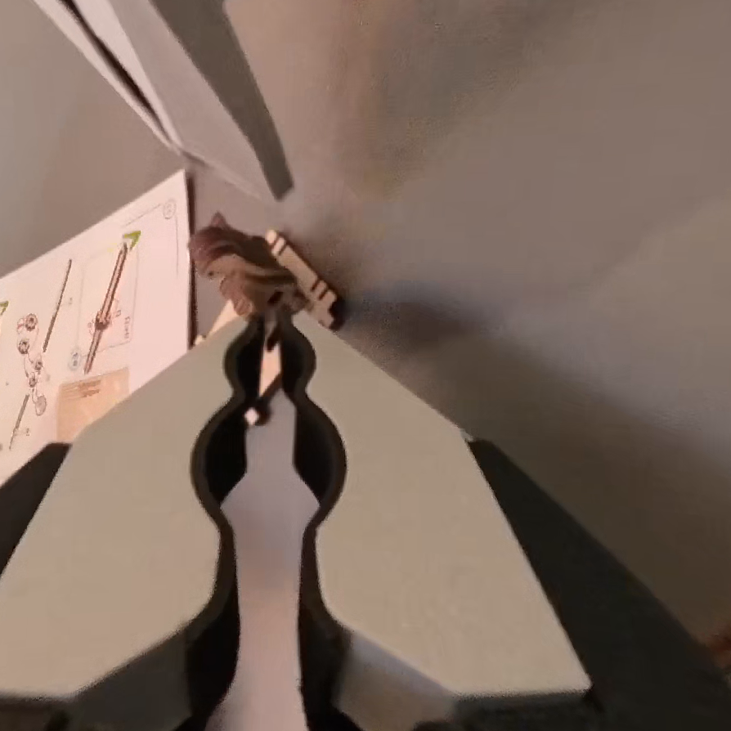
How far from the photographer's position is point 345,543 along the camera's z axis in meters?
0.079

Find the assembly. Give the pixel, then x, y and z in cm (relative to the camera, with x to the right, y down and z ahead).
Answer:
(263,276), at (-2.5, -2.0, 14.8)

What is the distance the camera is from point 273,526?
0.528ft

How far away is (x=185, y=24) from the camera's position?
0.334 feet

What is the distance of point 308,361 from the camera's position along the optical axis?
0.114m

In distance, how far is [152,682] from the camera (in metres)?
0.063

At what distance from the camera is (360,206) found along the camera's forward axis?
0.524 feet

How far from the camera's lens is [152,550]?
7.4 cm

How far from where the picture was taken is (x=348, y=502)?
0.085 m

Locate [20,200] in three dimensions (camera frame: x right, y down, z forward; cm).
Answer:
(-15.3, -7.1, 26.9)

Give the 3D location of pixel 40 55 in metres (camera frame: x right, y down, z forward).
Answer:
(-0.145, -0.136, 0.274)
